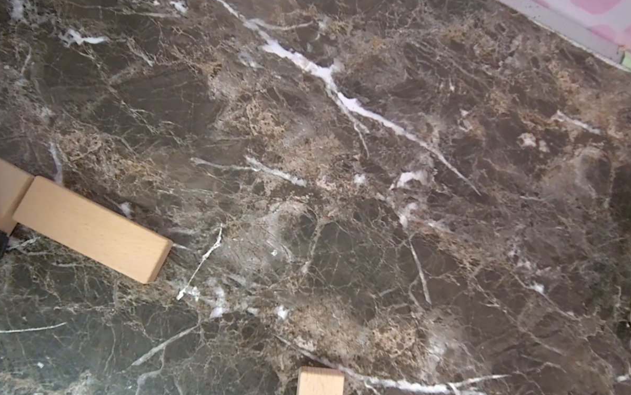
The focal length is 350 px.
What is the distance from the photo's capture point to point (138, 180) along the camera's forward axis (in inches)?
9.68

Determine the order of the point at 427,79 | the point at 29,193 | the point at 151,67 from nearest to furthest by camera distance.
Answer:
the point at 29,193
the point at 151,67
the point at 427,79

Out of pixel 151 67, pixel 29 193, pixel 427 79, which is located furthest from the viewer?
pixel 427 79

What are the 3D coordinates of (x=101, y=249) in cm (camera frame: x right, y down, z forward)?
(-13.3, 3.1, 22.1)

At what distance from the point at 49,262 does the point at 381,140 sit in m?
0.241

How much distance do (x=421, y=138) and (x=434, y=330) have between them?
0.135m

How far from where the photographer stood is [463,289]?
10.33 inches

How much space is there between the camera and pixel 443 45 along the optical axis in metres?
0.295

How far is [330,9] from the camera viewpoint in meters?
0.287

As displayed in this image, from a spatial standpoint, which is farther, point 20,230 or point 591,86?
point 591,86

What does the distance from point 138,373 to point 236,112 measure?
0.581 ft

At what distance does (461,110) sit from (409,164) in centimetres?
6.3

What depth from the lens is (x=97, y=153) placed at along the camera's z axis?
0.805ft

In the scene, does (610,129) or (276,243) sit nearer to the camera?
(276,243)

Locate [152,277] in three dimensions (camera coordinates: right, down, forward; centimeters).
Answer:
(-10.5, 4.8, 22.8)

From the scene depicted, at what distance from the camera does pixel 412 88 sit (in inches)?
11.20

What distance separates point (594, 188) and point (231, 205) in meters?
0.292

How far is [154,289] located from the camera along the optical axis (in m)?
0.235

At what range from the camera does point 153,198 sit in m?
0.245

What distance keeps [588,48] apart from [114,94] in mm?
388

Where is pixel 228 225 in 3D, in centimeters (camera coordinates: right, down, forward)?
(-6.1, 1.9, 24.9)

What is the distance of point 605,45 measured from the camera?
320 millimetres

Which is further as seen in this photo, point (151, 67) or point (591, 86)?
point (591, 86)
